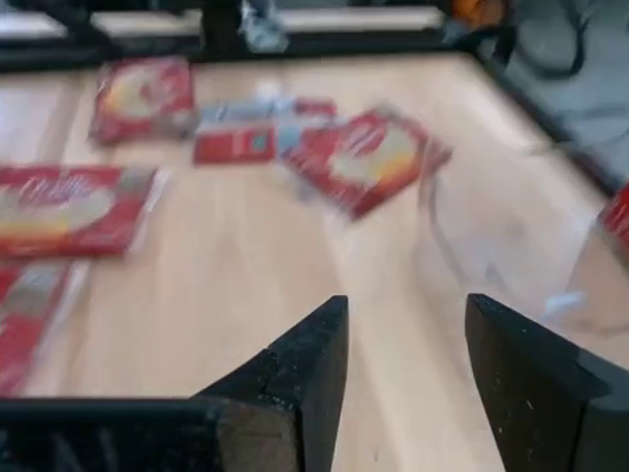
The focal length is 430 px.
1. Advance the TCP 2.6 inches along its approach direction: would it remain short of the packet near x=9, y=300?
Yep
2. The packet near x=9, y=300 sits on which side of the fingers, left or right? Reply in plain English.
Relative to the gripper, the packet near x=9, y=300 is on the left.
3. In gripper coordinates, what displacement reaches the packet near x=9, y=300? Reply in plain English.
In the tool frame, the offset from the fingertips to the packet near x=9, y=300 is 9.9 inches to the left, 3.3 inches down and 6.2 inches forward.
